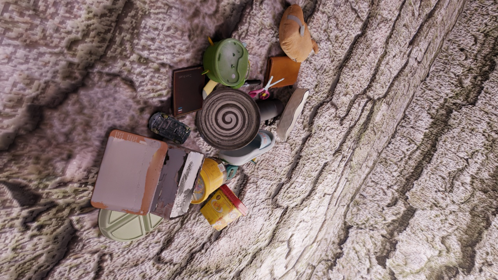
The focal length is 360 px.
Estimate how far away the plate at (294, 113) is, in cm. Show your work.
Opposite edges: (304, 88), (279, 138)
Real size across the view ≈ 19.6 cm
Size in pixels = √((304 - 279)² + (138 - 88)²) = 56 px
Distance from the camera = focal length · real size / size in pixels = 360 · 19.6 / 56 = 126.0 cm
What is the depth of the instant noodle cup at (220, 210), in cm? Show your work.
Opposite edges: (220, 186), (246, 215)
Real size across the view ≈ 13.1 cm
Size in pixels = √((246 - 220)² + (215 - 186)²) = 39 px
Distance from the camera = focal length · real size / size in pixels = 360 · 13.1 / 39 = 120.9 cm
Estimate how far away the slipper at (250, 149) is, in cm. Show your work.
Opposite edges: (223, 161), (273, 135)
Real size across the view ≈ 17.6 cm
Size in pixels = √((273 - 223)² + (161 - 135)²) = 56 px
Distance from the camera = focal length · real size / size in pixels = 360 · 17.6 / 56 = 113.1 cm
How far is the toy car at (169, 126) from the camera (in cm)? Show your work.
Opposite edges: (150, 118), (188, 137)
Real size across the view ≈ 10.7 cm
Size in pixels = √((188 - 150)² + (137 - 118)²) = 42 px
Distance from the camera = focal length · real size / size in pixels = 360 · 10.7 / 42 = 91.7 cm
